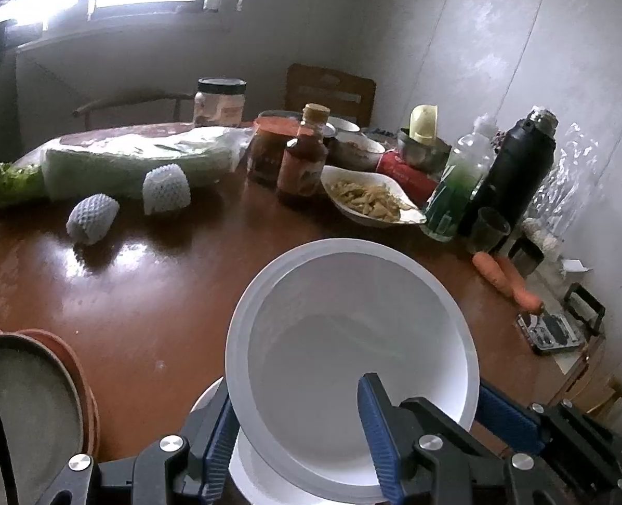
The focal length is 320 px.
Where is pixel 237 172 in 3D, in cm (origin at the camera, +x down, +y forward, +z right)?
(-13.8, 52.0, -12.3)

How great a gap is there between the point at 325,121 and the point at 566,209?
0.56 m

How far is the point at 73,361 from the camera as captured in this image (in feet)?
0.56

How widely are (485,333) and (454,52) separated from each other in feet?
3.44

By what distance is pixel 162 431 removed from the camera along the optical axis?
19.0 centimetres

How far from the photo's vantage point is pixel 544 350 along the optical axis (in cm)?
35.9

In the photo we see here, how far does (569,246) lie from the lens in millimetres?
582

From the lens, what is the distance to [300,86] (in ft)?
3.94

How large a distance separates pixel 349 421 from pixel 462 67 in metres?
1.19

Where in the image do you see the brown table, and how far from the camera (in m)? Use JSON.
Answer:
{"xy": [150, 309], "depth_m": 0.272}

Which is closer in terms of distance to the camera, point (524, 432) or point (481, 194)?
point (524, 432)

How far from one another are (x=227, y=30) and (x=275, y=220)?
1.15 m

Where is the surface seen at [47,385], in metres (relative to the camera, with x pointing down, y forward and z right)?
(0.088, 0.157, -0.193)

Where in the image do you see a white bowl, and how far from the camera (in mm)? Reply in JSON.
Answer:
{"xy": [348, 368], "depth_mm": 150}

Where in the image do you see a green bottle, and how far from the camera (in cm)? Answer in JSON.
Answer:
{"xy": [457, 185], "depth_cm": 45.6}

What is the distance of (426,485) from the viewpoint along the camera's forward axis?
0.192ft

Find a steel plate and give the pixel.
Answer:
(10,420)

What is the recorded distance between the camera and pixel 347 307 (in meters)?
0.16

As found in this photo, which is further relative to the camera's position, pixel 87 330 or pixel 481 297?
pixel 481 297

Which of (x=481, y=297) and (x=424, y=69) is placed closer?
(x=481, y=297)

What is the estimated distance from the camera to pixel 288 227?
0.43 meters

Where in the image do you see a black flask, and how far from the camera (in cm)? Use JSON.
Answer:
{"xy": [514, 169], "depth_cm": 45.9}
